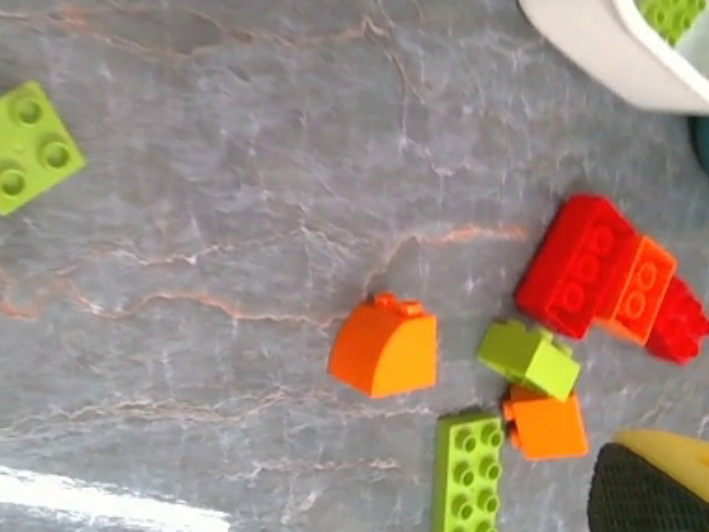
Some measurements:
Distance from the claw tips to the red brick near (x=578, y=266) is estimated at 295 millimetres.
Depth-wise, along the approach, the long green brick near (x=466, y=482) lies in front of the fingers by 177 millimetres.
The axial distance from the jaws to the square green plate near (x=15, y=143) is 139 millimetres.
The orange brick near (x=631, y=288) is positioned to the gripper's right.
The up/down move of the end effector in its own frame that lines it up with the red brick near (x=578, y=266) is 110 millimetres down.
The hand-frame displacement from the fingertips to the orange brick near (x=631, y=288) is 185 millimetres right, 132 millimetres down and 243 millimetres forward.
